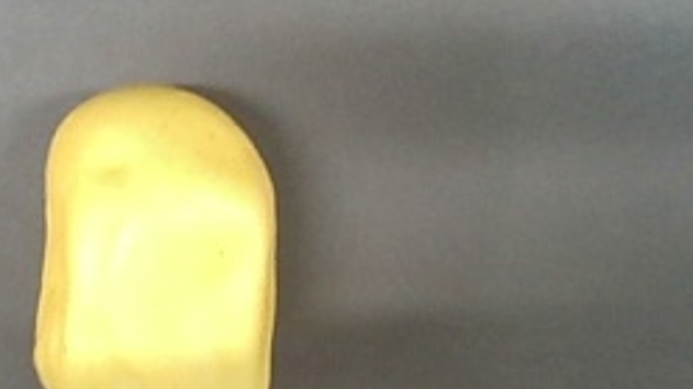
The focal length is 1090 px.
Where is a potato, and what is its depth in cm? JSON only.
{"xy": [157, 281], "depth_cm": 22.8}
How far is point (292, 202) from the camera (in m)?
0.28
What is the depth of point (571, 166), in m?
0.28
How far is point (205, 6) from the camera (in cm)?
27.3
